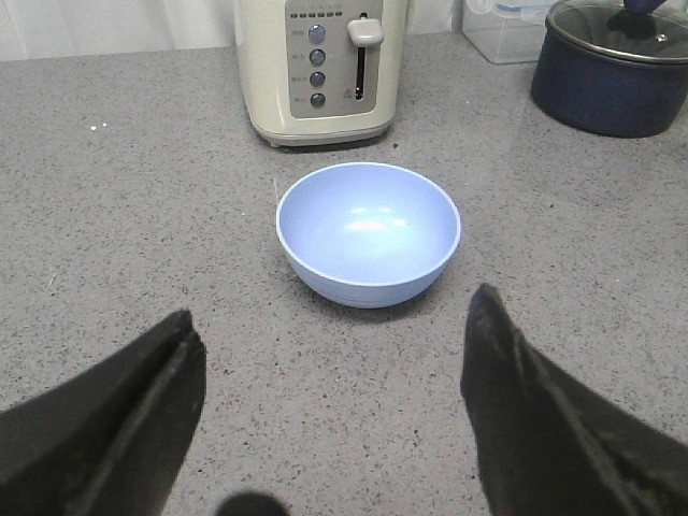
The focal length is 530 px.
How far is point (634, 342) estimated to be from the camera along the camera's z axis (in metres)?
0.370

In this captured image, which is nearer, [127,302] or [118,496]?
[118,496]

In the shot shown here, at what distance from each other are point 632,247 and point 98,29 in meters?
0.647

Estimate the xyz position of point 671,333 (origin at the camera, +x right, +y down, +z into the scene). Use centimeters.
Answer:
(23.1, 7.0, 37.6)

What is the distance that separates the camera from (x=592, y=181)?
1.663 ft

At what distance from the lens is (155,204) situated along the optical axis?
1.540 ft

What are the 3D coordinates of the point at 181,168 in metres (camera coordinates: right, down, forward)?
(-0.158, -0.064, 0.510)

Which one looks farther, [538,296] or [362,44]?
[362,44]

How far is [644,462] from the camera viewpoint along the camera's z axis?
0.217 ft

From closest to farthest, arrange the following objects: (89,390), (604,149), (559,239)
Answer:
(89,390) < (559,239) < (604,149)

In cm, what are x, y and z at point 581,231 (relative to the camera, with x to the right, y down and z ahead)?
(20.1, -0.2, 45.2)

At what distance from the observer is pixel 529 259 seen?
0.429 meters

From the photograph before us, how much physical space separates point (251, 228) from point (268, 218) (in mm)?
19

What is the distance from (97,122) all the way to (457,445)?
48.5 centimetres

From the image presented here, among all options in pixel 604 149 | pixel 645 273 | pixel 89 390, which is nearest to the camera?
pixel 89 390

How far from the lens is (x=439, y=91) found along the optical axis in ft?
2.073

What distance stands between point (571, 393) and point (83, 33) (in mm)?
739

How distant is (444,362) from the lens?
356mm

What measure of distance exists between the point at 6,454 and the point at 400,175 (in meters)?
0.379

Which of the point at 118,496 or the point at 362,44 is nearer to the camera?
the point at 118,496

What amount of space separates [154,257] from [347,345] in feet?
0.572

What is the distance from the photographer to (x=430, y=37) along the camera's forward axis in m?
0.746

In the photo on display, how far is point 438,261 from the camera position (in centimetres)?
38.1
